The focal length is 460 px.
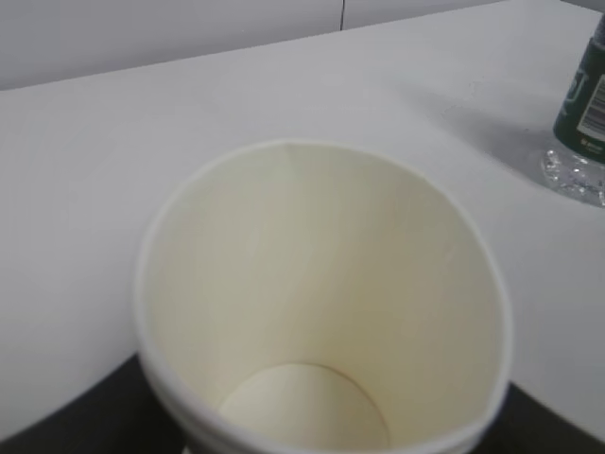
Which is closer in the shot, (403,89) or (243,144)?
(243,144)

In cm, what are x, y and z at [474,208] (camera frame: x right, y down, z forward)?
(8.9, -0.2, 24.2)

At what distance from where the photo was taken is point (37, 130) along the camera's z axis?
0.271 meters

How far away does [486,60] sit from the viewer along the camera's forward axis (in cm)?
43.4

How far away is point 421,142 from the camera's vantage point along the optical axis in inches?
11.66

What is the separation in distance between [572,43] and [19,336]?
560 mm

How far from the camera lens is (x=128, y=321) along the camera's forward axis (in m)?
0.169

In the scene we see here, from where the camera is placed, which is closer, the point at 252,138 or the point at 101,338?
the point at 101,338

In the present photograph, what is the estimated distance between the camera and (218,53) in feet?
1.303

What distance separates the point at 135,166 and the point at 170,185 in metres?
0.026

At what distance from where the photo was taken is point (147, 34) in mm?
366

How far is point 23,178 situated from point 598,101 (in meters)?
0.297

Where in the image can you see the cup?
(321, 273)

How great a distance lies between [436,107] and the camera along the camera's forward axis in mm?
342

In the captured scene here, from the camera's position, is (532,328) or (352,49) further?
(352,49)

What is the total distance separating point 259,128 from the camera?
0.970 feet

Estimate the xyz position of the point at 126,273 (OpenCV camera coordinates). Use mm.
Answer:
(-71, 25, 188)

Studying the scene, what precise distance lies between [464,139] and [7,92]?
0.987ft
